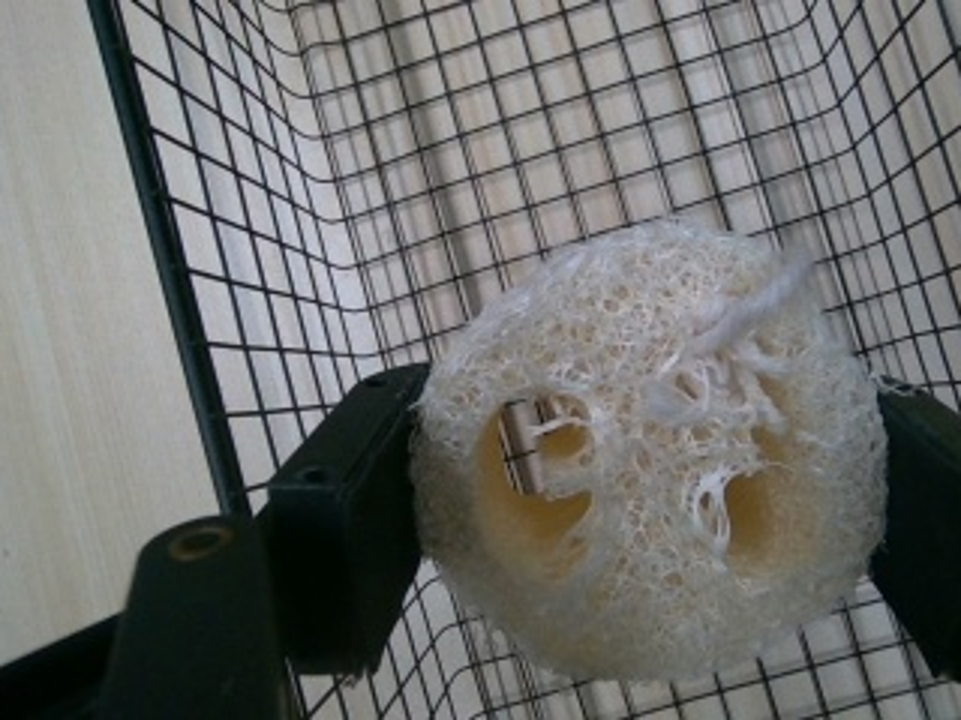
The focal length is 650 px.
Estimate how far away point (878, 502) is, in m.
0.077
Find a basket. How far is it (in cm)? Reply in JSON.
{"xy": [379, 145], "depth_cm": 18.9}
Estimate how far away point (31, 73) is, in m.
0.196
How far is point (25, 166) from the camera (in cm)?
19.6
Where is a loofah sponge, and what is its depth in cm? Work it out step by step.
Location: (650, 451)
Endpoints: (443, 569), (846, 348)
Size in pixels = sqrt((846 - 443)^2 + (569 - 348)^2) = 460 px
True size: about 5.5 cm
Distance from the camera = focal length * true size / size in pixels = 650 * 5.5 / 460 = 7.8 cm
